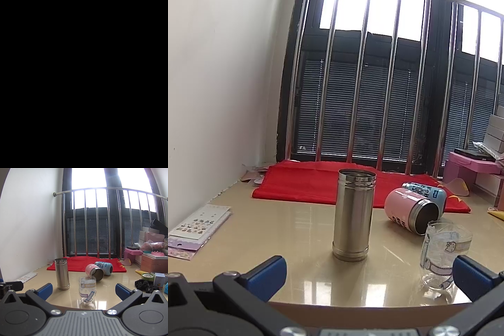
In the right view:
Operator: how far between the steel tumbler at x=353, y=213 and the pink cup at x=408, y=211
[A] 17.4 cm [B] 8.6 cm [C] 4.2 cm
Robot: A
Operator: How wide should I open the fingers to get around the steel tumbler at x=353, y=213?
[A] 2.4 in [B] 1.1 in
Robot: A
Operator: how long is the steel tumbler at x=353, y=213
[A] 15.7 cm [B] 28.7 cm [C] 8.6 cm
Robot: A
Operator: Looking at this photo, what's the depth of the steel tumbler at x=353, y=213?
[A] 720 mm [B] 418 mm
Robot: B
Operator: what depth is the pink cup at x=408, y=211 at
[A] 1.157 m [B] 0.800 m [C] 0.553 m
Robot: C
